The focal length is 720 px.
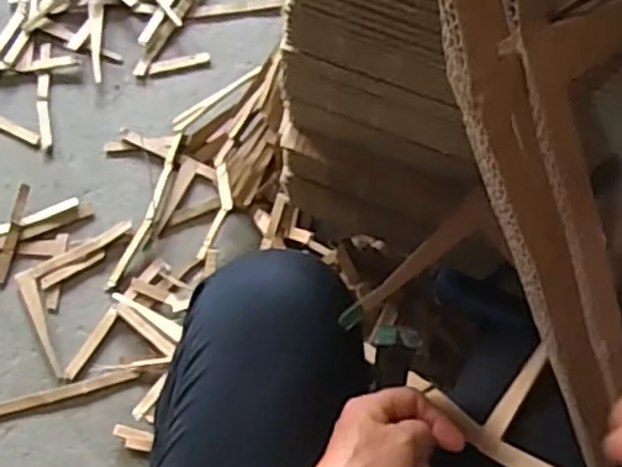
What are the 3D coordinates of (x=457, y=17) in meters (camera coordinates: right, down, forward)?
(0.046, -0.067, 0.233)

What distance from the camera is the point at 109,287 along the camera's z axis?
2.823 feet

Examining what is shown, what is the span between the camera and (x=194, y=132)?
36.81 inches

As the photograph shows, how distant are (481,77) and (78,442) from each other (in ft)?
2.330

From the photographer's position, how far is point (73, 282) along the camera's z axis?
2.832ft

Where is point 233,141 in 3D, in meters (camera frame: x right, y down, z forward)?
(-0.098, -0.115, 0.912)

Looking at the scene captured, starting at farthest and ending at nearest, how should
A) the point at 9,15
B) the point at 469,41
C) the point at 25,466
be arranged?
the point at 9,15, the point at 25,466, the point at 469,41

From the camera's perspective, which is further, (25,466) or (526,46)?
(25,466)

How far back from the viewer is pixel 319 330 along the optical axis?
48.3 centimetres

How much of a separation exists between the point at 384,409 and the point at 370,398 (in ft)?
0.037

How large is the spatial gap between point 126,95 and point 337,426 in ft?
2.077

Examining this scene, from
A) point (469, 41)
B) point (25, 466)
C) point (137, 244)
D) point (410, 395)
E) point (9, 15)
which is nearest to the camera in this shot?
point (469, 41)

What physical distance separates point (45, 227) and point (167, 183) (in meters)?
0.161

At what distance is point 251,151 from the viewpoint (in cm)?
89.8

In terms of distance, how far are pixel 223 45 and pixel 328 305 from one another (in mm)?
592

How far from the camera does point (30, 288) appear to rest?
85.3 cm

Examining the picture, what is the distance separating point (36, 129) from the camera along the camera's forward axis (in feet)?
3.038

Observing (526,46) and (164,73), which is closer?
(526,46)

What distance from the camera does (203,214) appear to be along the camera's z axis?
35.49 inches

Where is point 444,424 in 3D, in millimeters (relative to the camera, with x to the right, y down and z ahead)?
(88, 126, 475)

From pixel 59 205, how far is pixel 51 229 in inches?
1.31

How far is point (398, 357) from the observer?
52.1 centimetres

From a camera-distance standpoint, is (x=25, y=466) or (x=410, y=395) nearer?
(x=410, y=395)
